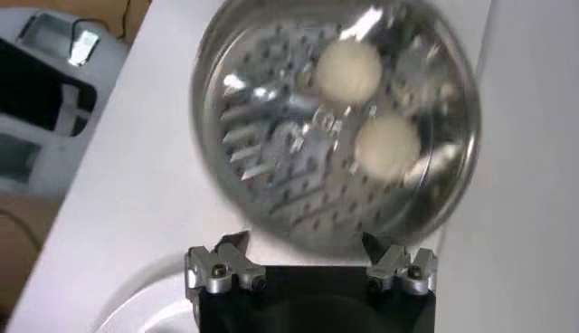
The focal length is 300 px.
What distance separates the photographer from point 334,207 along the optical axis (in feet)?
1.126

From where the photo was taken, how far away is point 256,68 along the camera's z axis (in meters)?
0.339

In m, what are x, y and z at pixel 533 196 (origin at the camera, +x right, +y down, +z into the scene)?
(0.471, 0.057, 0.575)

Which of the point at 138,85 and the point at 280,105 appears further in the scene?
the point at 138,85

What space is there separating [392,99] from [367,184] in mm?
112

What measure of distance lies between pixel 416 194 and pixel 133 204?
39.2cm

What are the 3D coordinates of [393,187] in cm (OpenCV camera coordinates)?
(12.0, 2.4, 35.5)

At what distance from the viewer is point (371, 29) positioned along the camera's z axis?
36.8 centimetres

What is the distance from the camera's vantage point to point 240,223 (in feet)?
1.518

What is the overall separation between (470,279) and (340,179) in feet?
1.191

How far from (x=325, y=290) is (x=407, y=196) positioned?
9.48 inches

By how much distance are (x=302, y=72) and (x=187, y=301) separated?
35.4 centimetres

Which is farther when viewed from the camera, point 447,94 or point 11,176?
point 11,176

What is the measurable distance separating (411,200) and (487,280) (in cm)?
32.1

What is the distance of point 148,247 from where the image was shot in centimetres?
43.3

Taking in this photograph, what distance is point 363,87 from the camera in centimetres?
32.8

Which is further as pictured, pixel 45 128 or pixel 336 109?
pixel 45 128

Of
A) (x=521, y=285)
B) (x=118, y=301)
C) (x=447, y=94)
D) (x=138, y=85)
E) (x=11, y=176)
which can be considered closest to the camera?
(x=447, y=94)

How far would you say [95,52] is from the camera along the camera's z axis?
92.1cm

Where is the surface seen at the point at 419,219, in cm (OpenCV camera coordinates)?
(13.4, 5.5, 31.3)

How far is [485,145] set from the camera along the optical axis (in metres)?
0.557

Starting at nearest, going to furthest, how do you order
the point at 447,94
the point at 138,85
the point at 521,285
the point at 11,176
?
1. the point at 447,94
2. the point at 138,85
3. the point at 521,285
4. the point at 11,176

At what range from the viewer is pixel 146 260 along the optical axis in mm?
430
